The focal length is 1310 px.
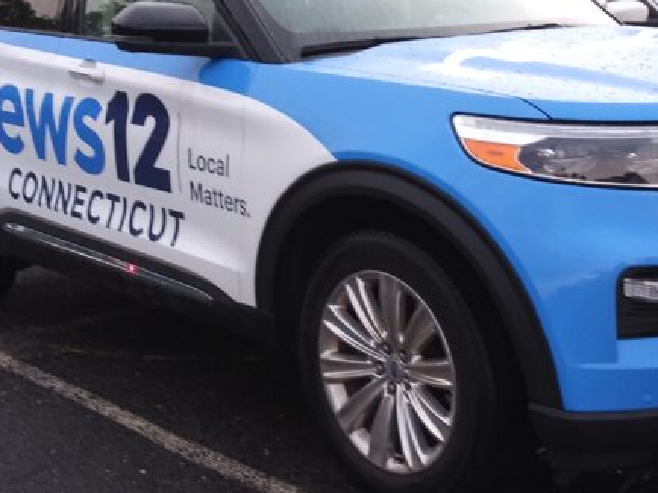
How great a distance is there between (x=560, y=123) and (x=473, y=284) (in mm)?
511

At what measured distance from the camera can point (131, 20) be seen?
14.0ft

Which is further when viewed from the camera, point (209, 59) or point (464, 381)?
point (209, 59)

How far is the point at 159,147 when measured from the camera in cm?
463

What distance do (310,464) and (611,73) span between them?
165cm

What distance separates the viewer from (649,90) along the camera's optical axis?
359cm

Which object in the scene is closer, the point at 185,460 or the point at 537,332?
the point at 537,332

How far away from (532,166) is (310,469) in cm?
147

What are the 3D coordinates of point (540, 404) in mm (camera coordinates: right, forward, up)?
(561, 3469, -418)

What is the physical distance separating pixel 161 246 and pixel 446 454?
1.45m

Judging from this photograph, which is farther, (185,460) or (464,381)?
(185,460)

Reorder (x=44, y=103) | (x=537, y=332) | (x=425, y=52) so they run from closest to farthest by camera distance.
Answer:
(x=537, y=332) → (x=425, y=52) → (x=44, y=103)

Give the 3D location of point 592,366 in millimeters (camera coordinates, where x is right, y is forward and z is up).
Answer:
(679, 3371, -309)

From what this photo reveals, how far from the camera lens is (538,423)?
349 cm

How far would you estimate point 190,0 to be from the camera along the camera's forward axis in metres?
4.63

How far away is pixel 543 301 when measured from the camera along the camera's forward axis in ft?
11.2

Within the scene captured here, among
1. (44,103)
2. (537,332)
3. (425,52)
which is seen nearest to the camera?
(537,332)

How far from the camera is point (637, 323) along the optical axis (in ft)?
11.1

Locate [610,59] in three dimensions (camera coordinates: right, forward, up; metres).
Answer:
(0.87, 4.05, 0.58)

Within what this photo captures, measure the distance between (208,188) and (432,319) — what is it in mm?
1082

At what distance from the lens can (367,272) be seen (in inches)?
153

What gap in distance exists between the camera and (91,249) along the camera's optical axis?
5054mm

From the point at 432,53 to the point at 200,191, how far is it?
926 millimetres
